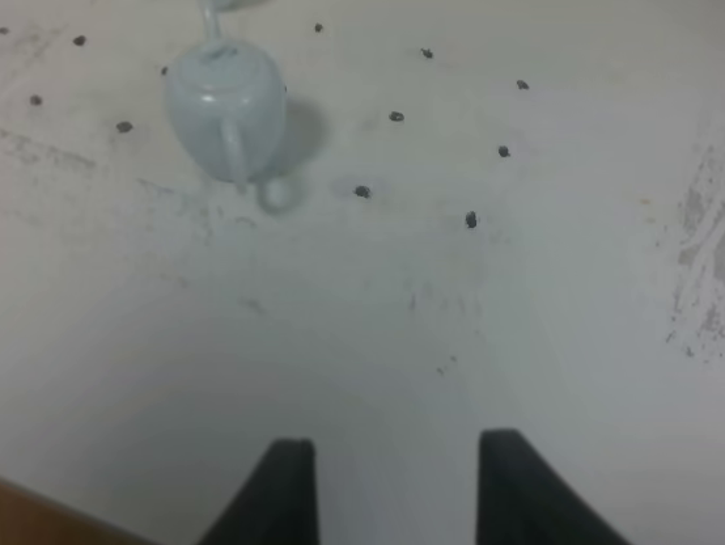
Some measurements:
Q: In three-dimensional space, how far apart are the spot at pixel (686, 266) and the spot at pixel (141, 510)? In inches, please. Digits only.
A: 12.2
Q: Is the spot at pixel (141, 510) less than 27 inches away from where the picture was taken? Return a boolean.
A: true
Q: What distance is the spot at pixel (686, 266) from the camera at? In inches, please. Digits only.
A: 17.4
